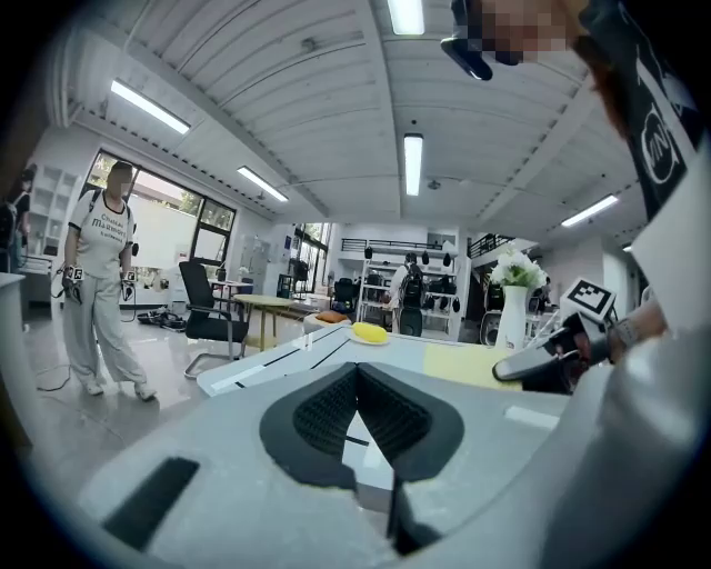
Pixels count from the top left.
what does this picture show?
it's a fisheye view from a gripper over a table in a bright, white workshop-like room, with a few people standing around.
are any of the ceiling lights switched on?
yes, several long ceiling lights are glowing.
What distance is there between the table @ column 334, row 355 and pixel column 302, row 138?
My estimate is 2.67 m.
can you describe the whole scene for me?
a dark gripper is open in the foreground above a pale table that has a yellow item on a plate and a vase of white flowers on it. to the left, a person in a white t-shirt and light trousers stands near a black chair, and to the right someone's arm is by a device with a black and white square marker. behind them are windows, shelves and another person with a backpack, under a white ridged ceiling.
